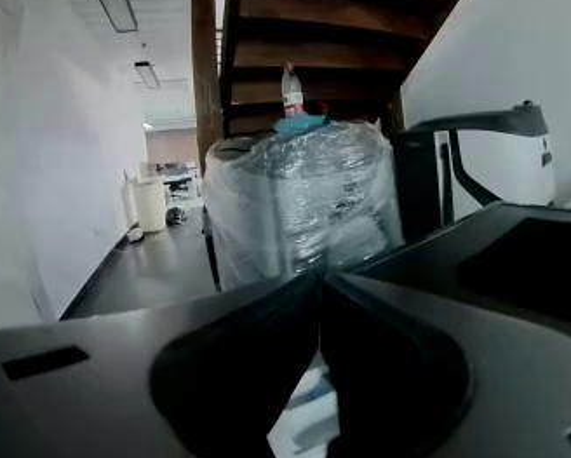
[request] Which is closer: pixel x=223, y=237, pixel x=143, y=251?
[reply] Pixel x=223, y=237.
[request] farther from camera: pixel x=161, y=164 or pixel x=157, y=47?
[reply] Pixel x=161, y=164.
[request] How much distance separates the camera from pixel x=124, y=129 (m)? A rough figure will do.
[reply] 3.9 metres.
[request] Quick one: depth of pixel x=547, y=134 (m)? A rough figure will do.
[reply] 0.7 metres.
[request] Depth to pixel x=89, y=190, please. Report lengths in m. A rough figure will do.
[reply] 2.6 metres.
